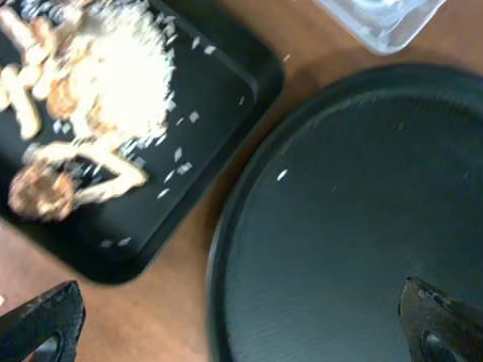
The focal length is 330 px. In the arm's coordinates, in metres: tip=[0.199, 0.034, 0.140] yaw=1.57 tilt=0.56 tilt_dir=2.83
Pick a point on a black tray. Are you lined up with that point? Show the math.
Black tray: pixel (226, 81)
Spot straight below the gripper: (204, 243)
Error right in the image ≈ 0.015 m
Error up in the image ≈ 0.122 m
Image right, in the arm's axes = (cos(yaw), sin(yaw)) = (cos(1.57), sin(1.57)) = (0.001, 1.000)
Image up, in the arm's axes = (-sin(yaw), cos(yaw)) = (-1.000, 0.001)
Move = error right × image right + error up × image up = 0.015 × (0.001, 1.000) + 0.122 × (-1.000, 0.001) = (-0.122, 0.015) m
Target = tip + move = (0.199, 0.034) + (-0.122, 0.015) = (0.077, 0.049) m
Length of the move = √((-0.122)² + 0.015²) = 0.123 m
Lined up (within 0.02 m)? 0.123 ≥ 0.02, so no
